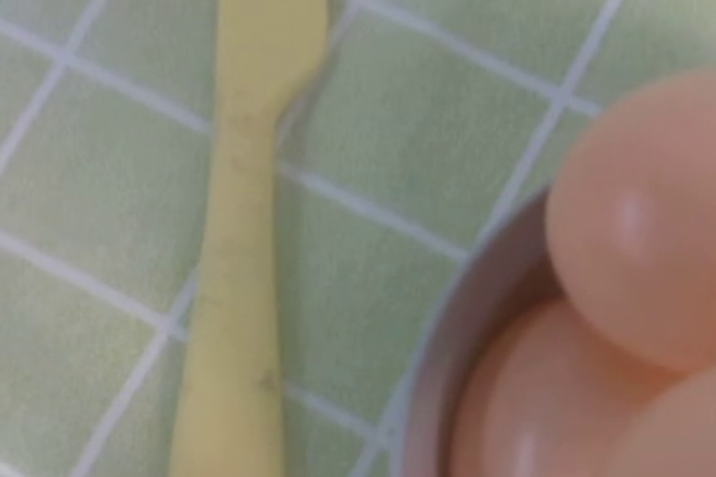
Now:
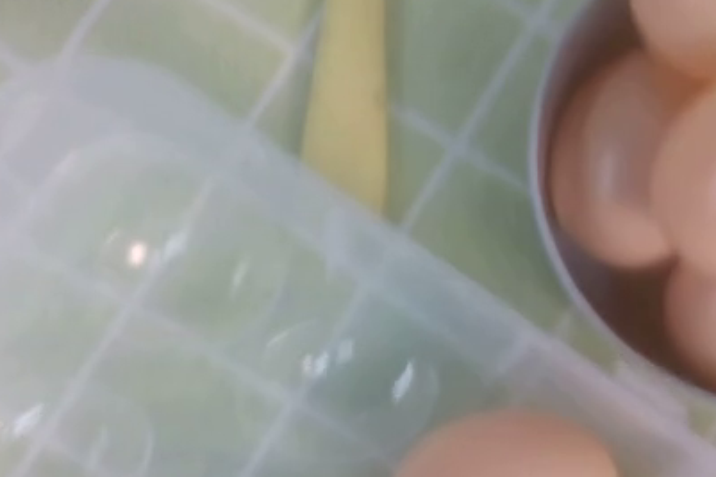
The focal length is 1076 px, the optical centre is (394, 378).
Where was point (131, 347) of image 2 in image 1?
out of view
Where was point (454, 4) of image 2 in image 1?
[364, 252]
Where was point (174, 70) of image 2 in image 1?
[10, 364]
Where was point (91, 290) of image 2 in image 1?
out of view
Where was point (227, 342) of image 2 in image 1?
out of view
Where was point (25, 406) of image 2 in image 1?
out of view
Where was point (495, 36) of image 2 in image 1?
[419, 288]
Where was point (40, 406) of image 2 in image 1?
out of view
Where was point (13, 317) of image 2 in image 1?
out of view
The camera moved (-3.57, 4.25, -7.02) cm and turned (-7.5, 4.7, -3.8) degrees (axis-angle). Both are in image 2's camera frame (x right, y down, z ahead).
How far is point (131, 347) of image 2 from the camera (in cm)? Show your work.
In image 1: out of view, so can't triangulate
Depth by eye ≈ 27.0 cm
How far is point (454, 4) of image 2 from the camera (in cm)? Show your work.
In image 1: (364, 252)
Lens distortion: small
Corrected for the turn = (364, 252) rotated by (7.5, -4.7, 3.8) degrees = (287, 100)
Shift in x = 287 − 454 = -167 px
Pixels from centre = 287 − 394 = -107 px
Depth = (focal length × move right − pixels from centre × move ahead) / shift = (1076 × (-3.57) − (-107) × (-7.02)) / (-167) = (-3841.32 − 751.14) / (-167) = -4592.46 / (-167) = 27.5 cm
